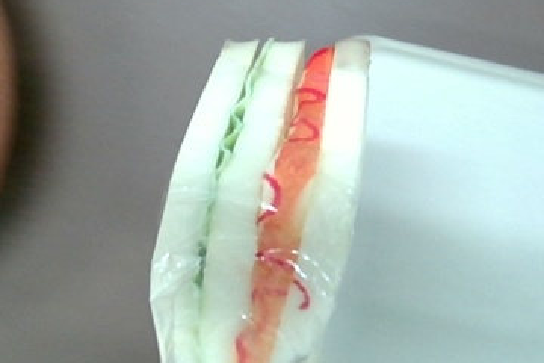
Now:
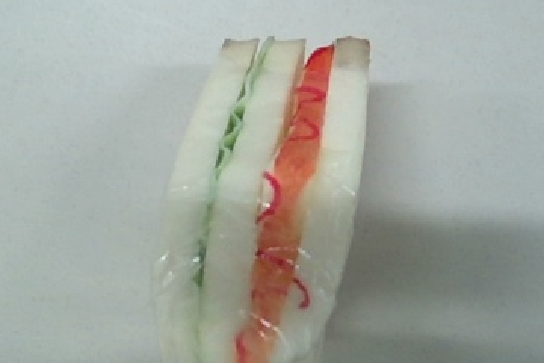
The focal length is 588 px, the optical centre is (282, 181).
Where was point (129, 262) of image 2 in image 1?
[469, 317]
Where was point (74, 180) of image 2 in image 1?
[445, 262]
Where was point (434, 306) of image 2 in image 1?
out of view
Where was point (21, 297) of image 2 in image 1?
[395, 328]
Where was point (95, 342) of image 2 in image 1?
out of view
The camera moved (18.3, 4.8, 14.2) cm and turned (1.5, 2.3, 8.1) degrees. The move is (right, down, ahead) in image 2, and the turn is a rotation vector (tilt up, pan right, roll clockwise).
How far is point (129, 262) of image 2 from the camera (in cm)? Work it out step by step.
In image 1: (469, 317)
Lens distortion: small
Without the rotation = (469, 317) rotated by (-1.5, -2.3, -8.1) degrees = (463, 306)
Disparity in x = 463 - 129 = 334 px
Pixels from centre = 463 - 282 = 181 px
Depth = (focal length * move right - pixels from centre * move ahead) / disparity = (588 * 18.3 - 181 * 14.2) / 334 = (10760.4 - 2570.2) / 334 = 8190.2 / 334 = 24.5 cm
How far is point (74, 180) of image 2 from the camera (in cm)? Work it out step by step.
In image 1: (445, 262)
Lens distortion: small
Without the rotation = (445, 262) rotated by (-1.5, -2.3, -8.1) degrees = (431, 255)
Disparity in x = 431 - 74 = 357 px
Pixels from centre = 431 - 282 = 149 px
Depth = (focal length * move right - pixels from centre * move ahead) / disparity = (588 * 18.3 - 149 * 14.2) / 357 = (10760.4 - 2115.8) / 357 = 8644.6 / 357 = 24.2 cm
